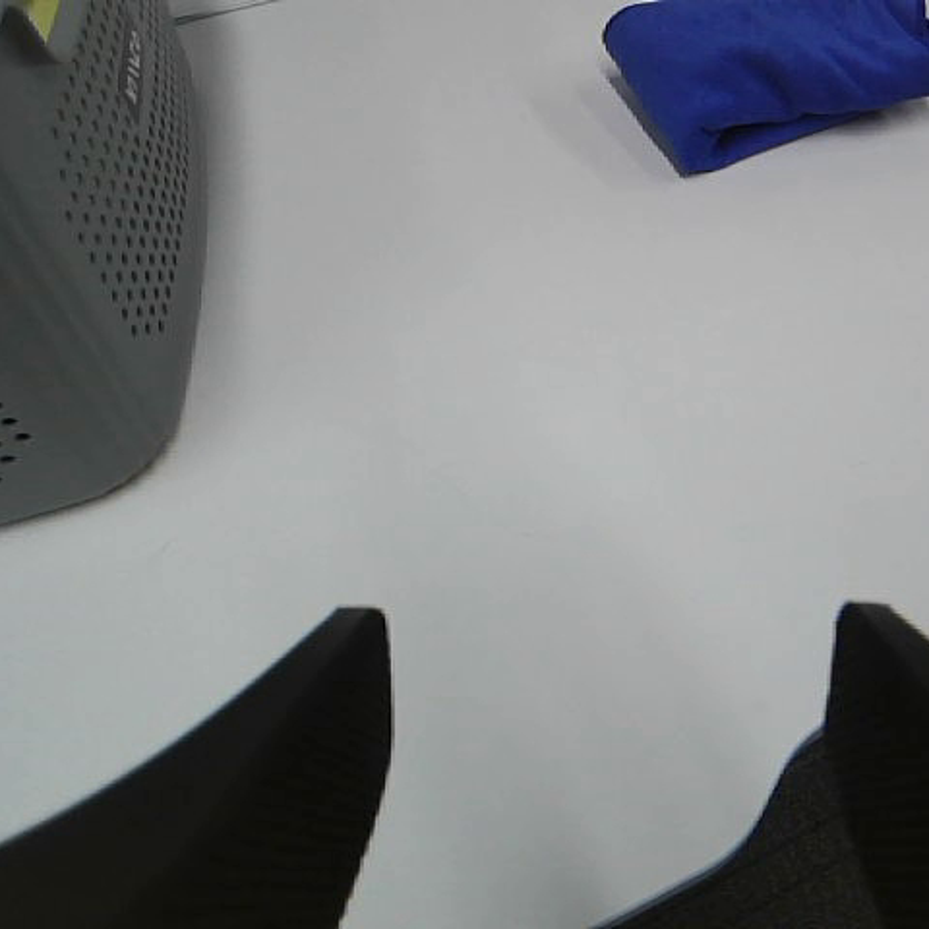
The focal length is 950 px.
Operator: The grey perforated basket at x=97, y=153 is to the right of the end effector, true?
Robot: no
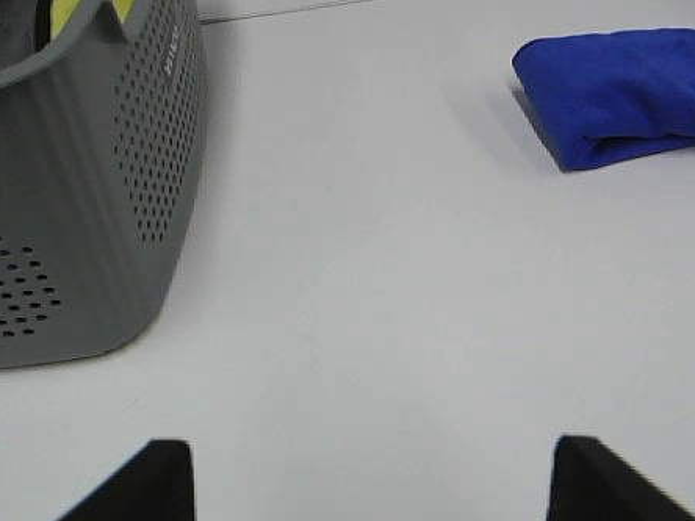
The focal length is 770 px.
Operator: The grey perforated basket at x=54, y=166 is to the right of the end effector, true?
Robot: no
